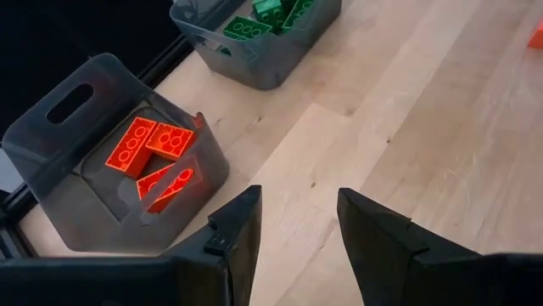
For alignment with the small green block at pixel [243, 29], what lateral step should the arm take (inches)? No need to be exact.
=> left 2
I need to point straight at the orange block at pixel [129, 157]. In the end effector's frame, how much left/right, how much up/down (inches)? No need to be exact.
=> left 6 and down 2
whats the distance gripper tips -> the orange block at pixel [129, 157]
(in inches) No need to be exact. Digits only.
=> 10
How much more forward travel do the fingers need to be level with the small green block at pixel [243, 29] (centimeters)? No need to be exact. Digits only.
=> 29
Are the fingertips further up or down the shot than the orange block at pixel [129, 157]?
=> down
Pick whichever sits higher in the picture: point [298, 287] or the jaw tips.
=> the jaw tips
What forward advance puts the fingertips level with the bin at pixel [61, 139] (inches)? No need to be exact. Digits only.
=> 8
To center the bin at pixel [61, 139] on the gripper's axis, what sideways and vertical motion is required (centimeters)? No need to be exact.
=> left 25 and down 3
